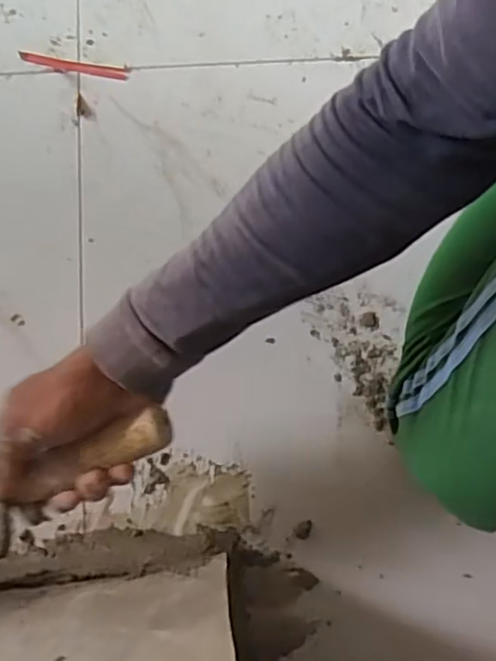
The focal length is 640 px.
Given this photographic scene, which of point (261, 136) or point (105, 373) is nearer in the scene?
point (105, 373)

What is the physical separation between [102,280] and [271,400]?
199 mm

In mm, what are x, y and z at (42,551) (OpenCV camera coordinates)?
(-178, 188, 573)

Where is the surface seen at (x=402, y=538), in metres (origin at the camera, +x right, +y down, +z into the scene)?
(0.137, 0.182, 0.589)

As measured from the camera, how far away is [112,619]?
396 millimetres

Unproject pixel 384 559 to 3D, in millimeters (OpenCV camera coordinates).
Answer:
(120, 198, 584)

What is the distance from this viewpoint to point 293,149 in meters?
0.355

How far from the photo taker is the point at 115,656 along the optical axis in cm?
33.2

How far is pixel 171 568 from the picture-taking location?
1.664 ft

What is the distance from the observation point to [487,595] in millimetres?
586

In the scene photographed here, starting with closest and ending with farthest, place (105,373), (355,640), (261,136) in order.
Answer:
1. (105,373)
2. (355,640)
3. (261,136)

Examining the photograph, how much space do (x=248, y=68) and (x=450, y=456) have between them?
436 mm

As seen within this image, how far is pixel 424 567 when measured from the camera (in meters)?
0.585

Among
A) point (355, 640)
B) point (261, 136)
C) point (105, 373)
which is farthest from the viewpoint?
point (261, 136)

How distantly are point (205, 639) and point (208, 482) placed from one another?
0.258 meters

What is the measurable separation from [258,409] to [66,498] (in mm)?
202

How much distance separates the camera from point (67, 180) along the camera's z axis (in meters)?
0.617

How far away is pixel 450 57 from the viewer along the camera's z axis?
0.276 metres

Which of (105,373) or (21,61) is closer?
(105,373)

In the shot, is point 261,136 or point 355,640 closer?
point 355,640

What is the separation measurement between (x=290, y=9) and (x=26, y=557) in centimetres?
59.9

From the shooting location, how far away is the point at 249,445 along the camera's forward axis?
0.594 m

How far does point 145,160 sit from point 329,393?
0.294 m
